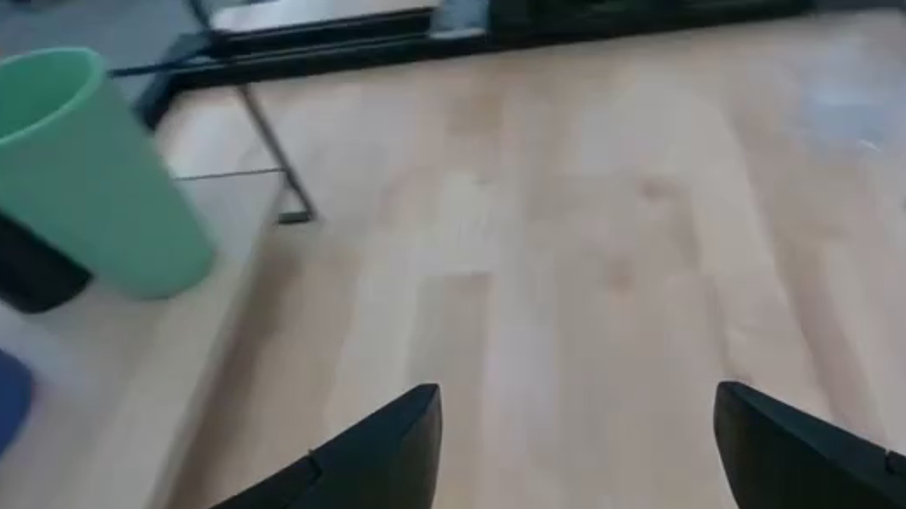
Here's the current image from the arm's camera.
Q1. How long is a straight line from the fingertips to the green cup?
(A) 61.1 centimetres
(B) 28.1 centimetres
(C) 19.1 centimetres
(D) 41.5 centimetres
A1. B

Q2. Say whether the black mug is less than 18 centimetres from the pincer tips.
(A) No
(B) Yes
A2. A

